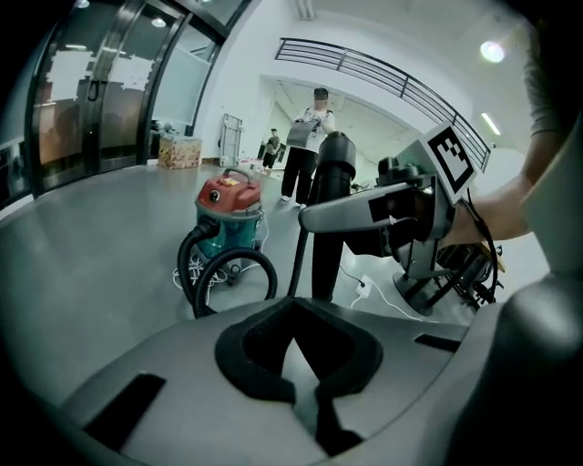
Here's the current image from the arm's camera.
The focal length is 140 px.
**Question:** i need the depth for point (208, 207)
(Unit: m) Answer in JSON.
**Answer:** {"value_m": 0.471}

**Question:** camera to point (280, 203) distance pls
(Unit: m) Answer in JSON.
**Answer:** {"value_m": 1.873}

**Question:** Who's farther from the camera here, point (392, 260) or point (165, 215)? Answer in JSON.
**Answer:** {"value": "point (392, 260)"}

**Question:** closer to camera: point (349, 275) or point (230, 157)? Answer in JSON.
**Answer:** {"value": "point (349, 275)"}

**Question:** How far is point (352, 295) from where the picture was taken (m)? Answer in JSON.
**Answer:** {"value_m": 0.824}

**Question:** How far does point (352, 295) sit from point (165, 215) (m)? Answer in JSON.
**Answer:** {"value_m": 1.480}

